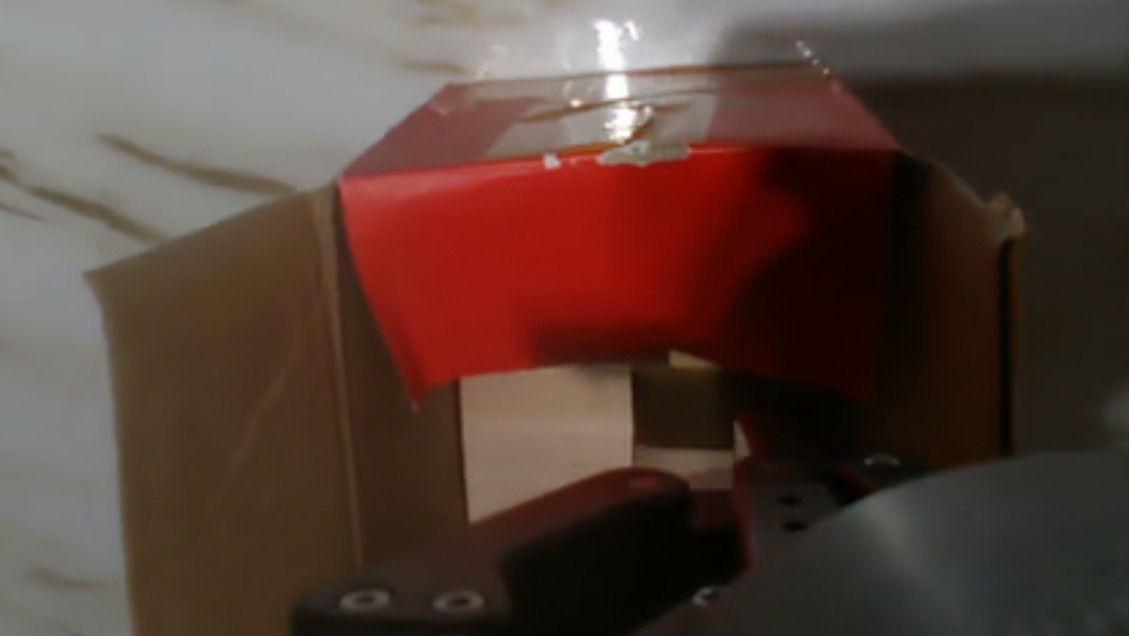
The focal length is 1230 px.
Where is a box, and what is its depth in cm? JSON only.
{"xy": [623, 217], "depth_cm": 26.1}
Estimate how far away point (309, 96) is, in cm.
39.6
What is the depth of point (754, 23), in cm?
38.2
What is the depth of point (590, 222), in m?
0.261
